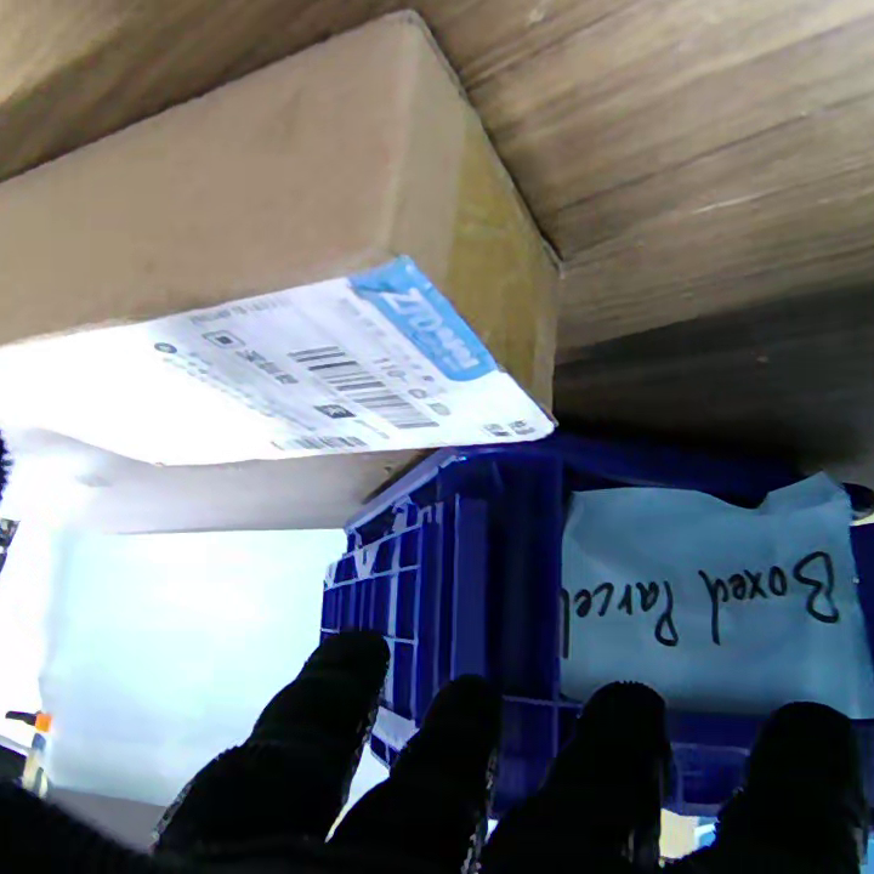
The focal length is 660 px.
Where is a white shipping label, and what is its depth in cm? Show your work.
Position in the image: (707, 599)
Edges: (719, 499), (719, 711)
Span in pixels = 711 - 499 = 212 px
Real span: about 8.3 cm
Depth = focal length * real span / span in pixels = 660 * 8.3 / 212 = 25.8 cm
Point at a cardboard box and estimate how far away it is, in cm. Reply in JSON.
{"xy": [242, 293], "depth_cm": 10.0}
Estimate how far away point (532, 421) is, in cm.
13.8
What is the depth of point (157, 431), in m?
0.16
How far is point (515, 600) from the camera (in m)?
0.24
